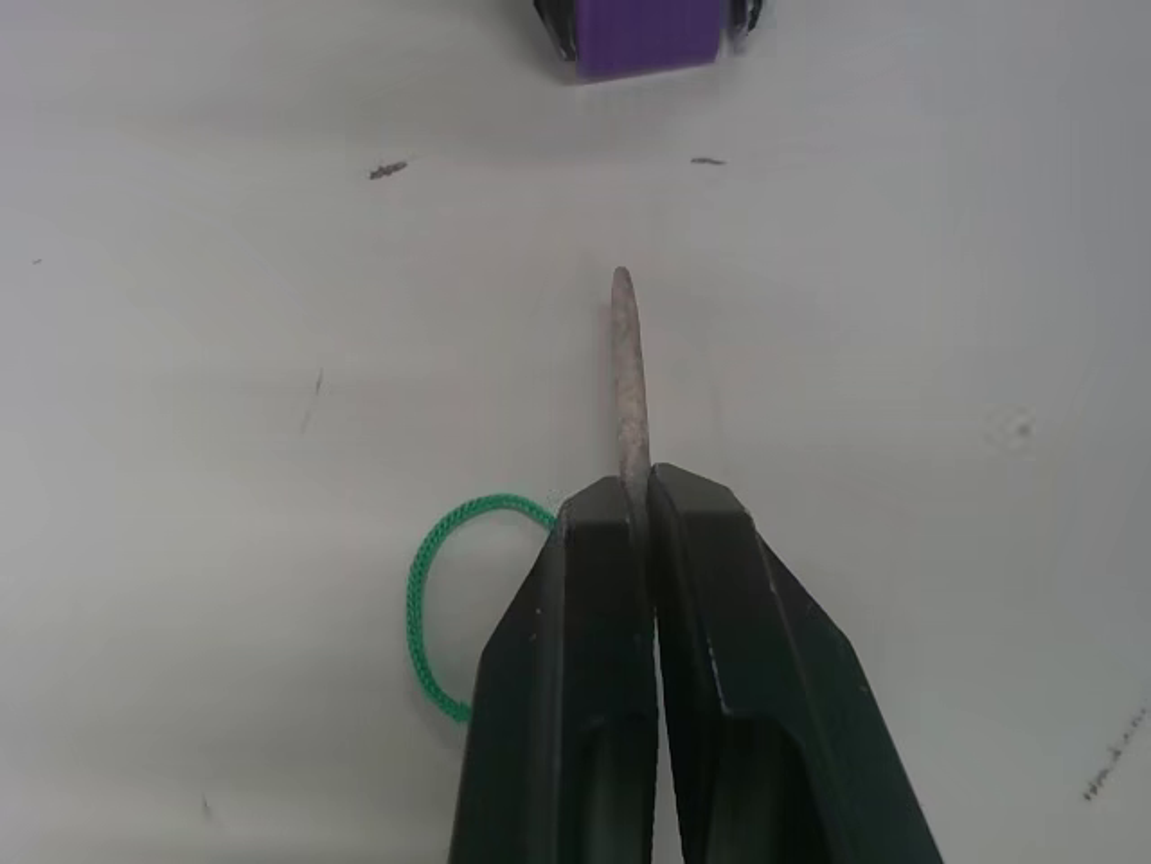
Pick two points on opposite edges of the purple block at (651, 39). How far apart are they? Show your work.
Actual size ≈ 2.8 cm
Edges: (578, 39), (720, 39)
Size in the image = 720 - 578 = 142 px
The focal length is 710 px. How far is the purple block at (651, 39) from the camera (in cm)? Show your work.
Depth = focal length * actual size / size in the image = 710 * 2.8 / 142 = 14.0 cm
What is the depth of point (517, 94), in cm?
14.8
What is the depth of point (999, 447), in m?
0.11
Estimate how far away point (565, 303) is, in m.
0.12
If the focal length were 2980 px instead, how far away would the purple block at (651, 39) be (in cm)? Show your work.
Depth = focal length * actual size / size in the image = 2980 * 2.8 / 142 = 58.8 cm
